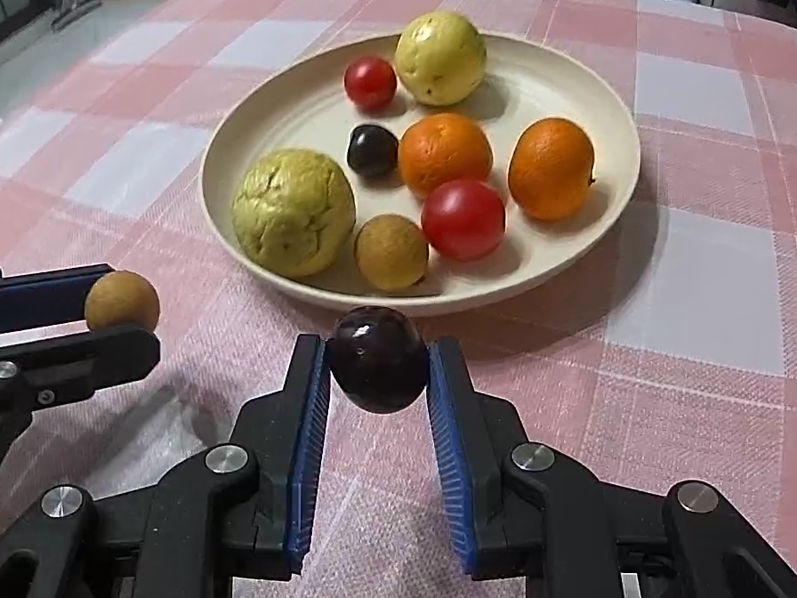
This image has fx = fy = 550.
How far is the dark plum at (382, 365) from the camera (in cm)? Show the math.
Actual size ≈ 2.3 cm
Opposite edges: (348, 314), (409, 405)
Apparent size = √((409 - 348)² + (405 - 314)²) = 110 px
Distance from the camera = focal length × actual size / apparent size = 550 × 2.3 / 110 = 11.5 cm
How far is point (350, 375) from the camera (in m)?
0.107
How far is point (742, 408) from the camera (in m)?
0.144
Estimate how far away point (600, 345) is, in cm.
17.4
